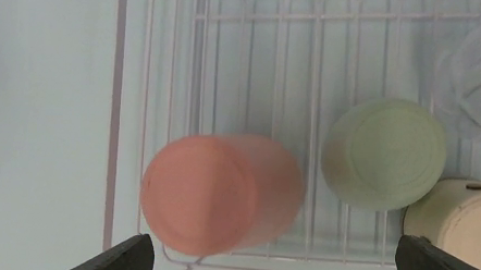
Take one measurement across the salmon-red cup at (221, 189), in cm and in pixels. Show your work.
True size: about 5.8 cm
Opposite edges: (220, 136), (224, 252)
Size in the image = sqrt((224 - 220)^2 + (252 - 136)^2) = 116 px
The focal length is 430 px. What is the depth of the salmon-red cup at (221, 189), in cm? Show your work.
Depth = focal length * true size / size in the image = 430 * 5.8 / 116 = 21.5 cm
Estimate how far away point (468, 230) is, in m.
0.234
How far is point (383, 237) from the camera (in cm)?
33.8
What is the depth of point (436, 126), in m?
0.216
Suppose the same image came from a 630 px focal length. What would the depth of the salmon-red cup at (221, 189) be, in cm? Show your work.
Depth = focal length * true size / size in the image = 630 * 5.8 / 116 = 31.5 cm
